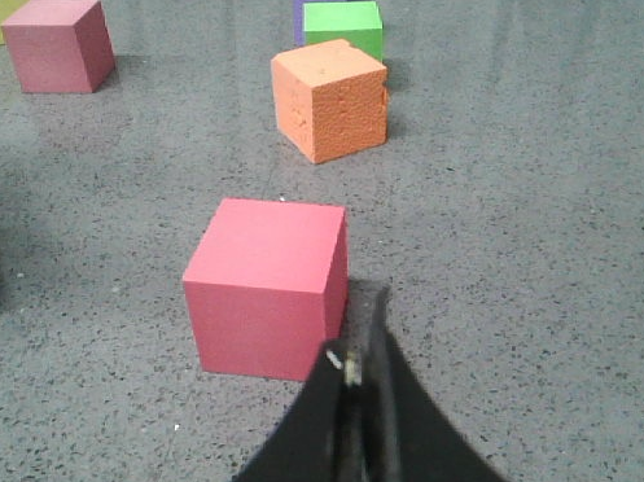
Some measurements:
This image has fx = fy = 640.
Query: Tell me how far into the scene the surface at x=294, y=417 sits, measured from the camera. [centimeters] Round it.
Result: Around 9 centimeters
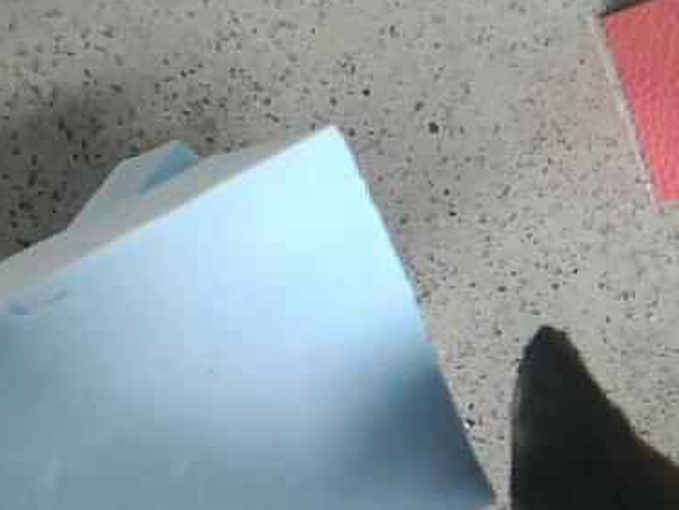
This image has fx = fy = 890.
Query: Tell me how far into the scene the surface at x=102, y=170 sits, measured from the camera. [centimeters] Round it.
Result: Around 22 centimeters
